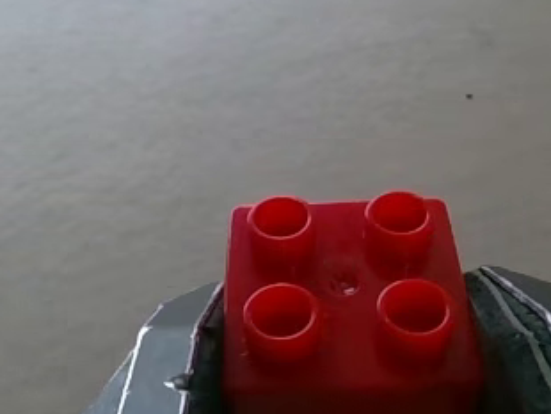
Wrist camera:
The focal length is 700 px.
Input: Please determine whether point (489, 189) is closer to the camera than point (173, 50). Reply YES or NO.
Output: YES.
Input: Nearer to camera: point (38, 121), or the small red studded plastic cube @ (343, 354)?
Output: The small red studded plastic cube @ (343, 354).
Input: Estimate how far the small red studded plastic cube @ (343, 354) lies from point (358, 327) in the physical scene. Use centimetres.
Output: ~0.4 cm.
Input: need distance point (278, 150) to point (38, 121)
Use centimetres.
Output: ~6.5 cm.
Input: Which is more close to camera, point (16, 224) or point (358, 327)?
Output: Point (358, 327).
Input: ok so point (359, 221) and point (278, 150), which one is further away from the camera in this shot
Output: Point (278, 150).
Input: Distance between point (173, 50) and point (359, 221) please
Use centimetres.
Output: ~12.1 cm.
